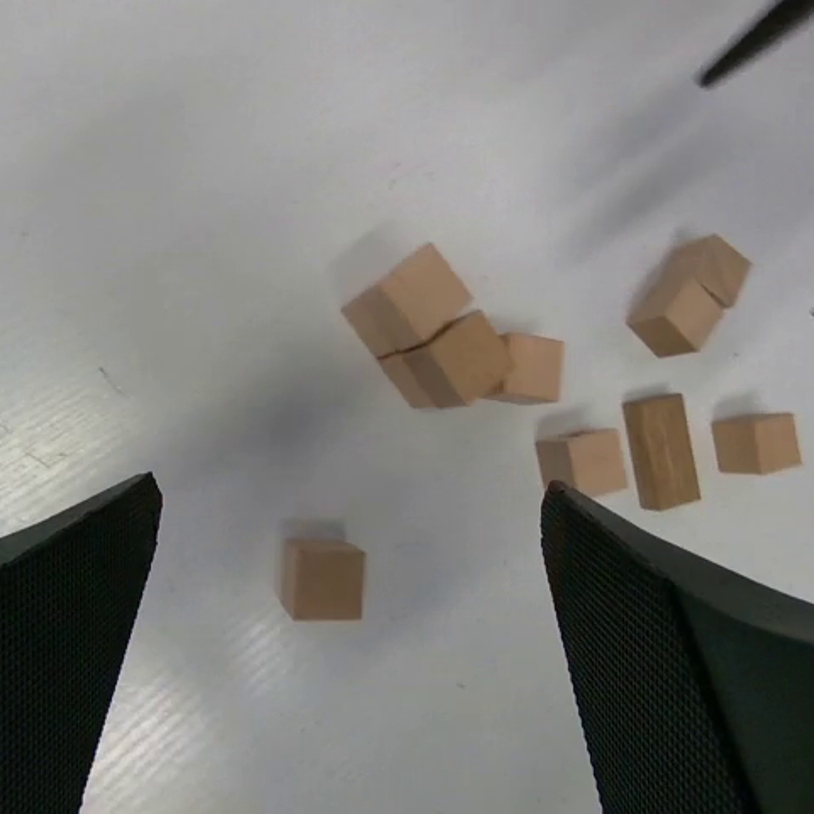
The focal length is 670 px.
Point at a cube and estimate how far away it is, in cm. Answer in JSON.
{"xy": [753, 445], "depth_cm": 35.7}
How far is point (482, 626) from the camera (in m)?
0.333
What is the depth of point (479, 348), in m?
0.272
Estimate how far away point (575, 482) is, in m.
0.319
